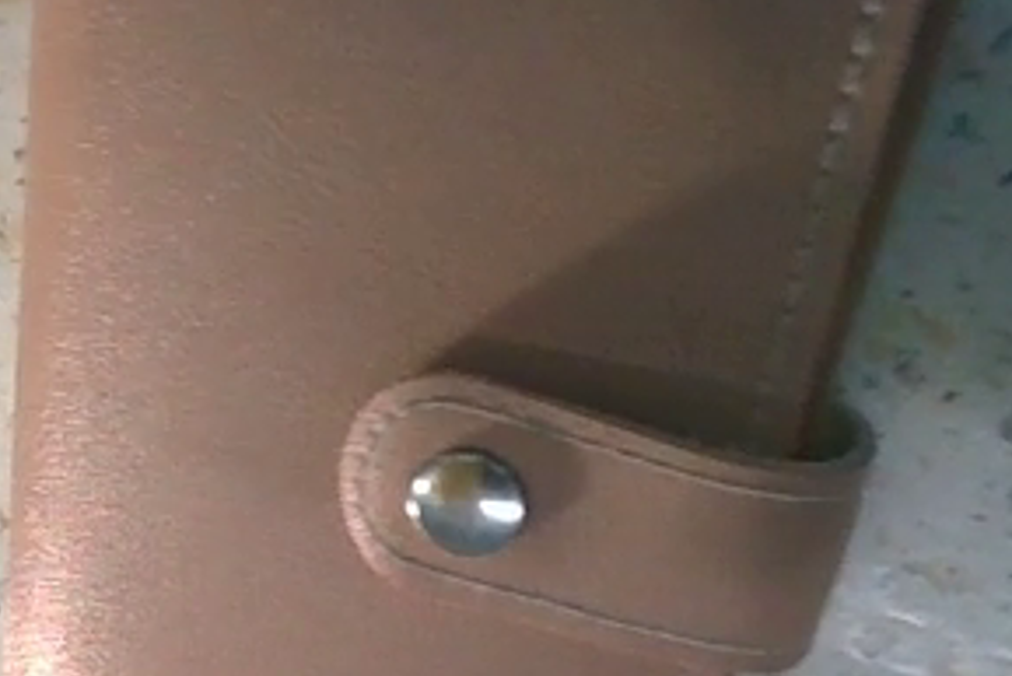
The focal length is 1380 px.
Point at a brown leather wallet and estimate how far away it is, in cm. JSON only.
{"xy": [463, 138], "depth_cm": 10.9}
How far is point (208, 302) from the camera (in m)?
0.119
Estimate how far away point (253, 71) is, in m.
0.111
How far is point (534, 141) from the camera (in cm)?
10.8
